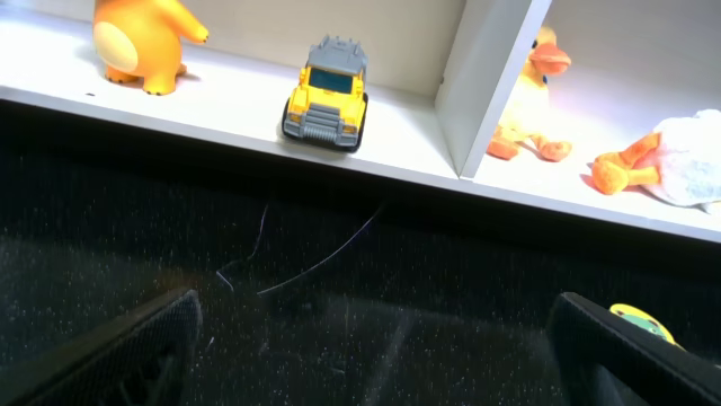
pixel (x=165, y=63) vs the yellow toy truck at (x=327, y=106) nearer camera = yellow toy truck at (x=327, y=106)
camera-nearest of pixel (x=353, y=249) and pixel (x=79, y=302) = pixel (x=79, y=302)
pixel (x=628, y=164) depth from viewpoint (millimetres) = 338
pixel (x=221, y=219) z-depth (millimetres) = 345
sensor-to-pixel (x=571, y=56) distance (millimetres) = 389
sensor-to-pixel (x=569, y=20) distance (millimetres) = 370
